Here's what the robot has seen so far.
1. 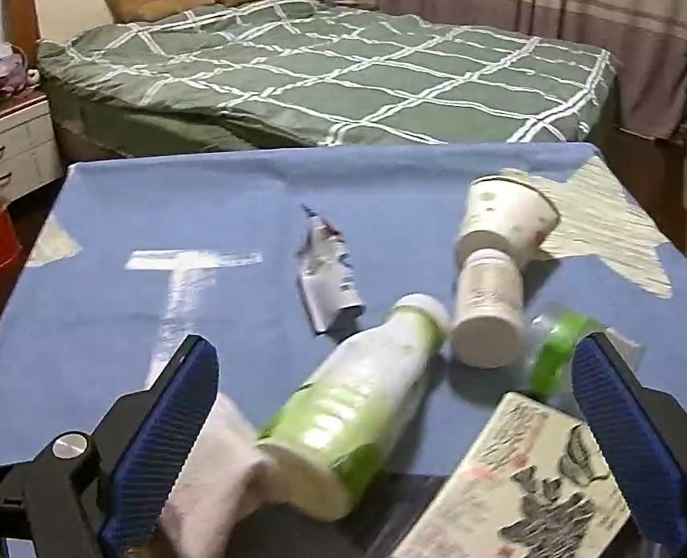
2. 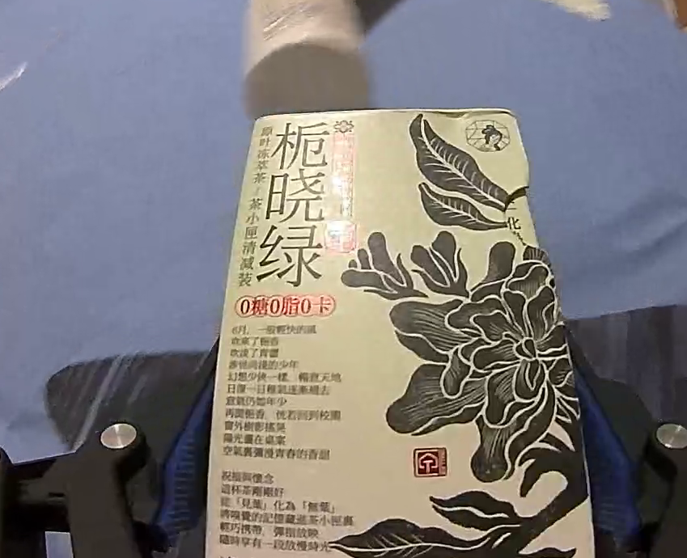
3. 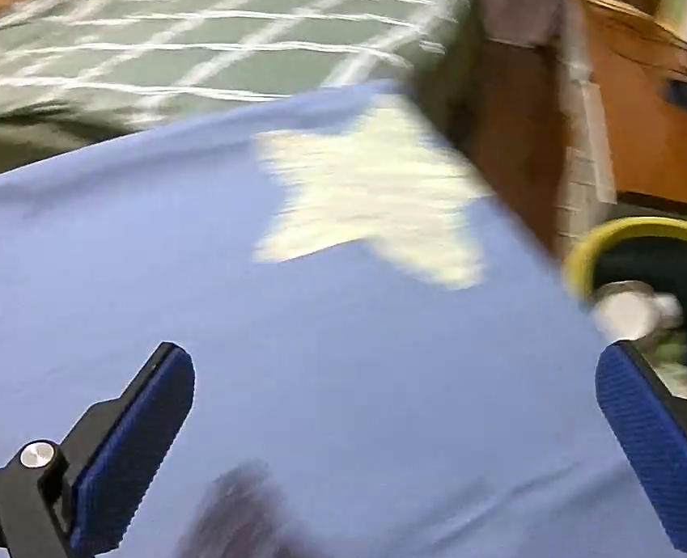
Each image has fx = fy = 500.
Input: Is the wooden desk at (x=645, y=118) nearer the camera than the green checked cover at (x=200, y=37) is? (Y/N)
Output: Y.
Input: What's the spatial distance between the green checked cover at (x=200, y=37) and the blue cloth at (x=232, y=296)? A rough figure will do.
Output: 46 in.
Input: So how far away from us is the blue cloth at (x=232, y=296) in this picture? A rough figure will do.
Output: 12 in.
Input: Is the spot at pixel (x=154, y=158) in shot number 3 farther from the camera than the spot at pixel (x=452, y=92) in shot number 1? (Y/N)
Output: N.
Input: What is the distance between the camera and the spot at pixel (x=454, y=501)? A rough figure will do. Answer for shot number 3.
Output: 8 in.
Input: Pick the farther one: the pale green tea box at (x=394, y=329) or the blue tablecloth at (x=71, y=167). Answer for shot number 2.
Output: The blue tablecloth.
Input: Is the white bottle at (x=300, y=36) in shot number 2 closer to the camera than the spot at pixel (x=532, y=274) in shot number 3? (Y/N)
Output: Y.
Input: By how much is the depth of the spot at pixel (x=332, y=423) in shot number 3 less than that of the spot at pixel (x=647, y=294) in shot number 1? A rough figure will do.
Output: 5 in.
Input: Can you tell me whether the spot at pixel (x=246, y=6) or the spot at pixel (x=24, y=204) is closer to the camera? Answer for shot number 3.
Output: The spot at pixel (x=24, y=204).
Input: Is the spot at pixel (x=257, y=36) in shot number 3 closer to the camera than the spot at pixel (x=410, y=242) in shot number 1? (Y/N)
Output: N.
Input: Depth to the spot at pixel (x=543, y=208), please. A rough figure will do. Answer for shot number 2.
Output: 7 in.
